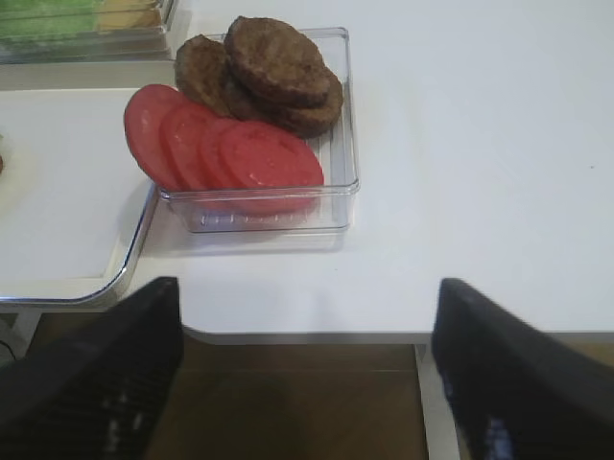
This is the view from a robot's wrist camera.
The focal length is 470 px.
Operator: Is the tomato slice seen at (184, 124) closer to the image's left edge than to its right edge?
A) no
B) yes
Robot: B) yes
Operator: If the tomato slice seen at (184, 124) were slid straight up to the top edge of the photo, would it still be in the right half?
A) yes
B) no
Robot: B) no
